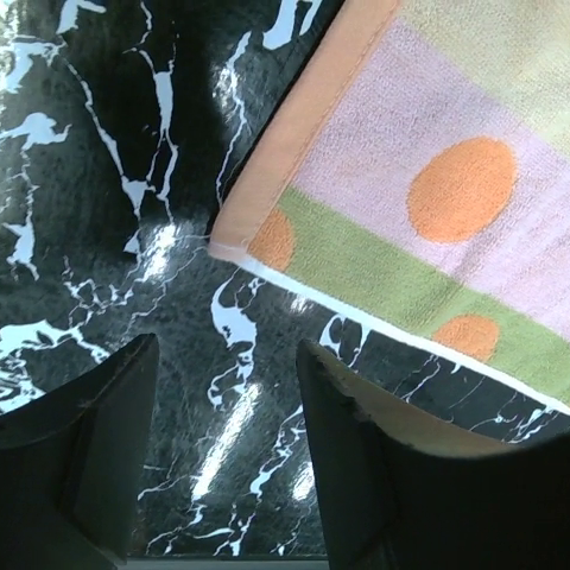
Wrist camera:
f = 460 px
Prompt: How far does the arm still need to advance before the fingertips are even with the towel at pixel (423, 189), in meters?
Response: 0.061 m more.

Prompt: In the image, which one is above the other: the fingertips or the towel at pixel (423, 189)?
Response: In the image, the towel at pixel (423, 189) is above the fingertips.

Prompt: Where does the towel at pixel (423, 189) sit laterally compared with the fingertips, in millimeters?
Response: Roughly 74 mm right.

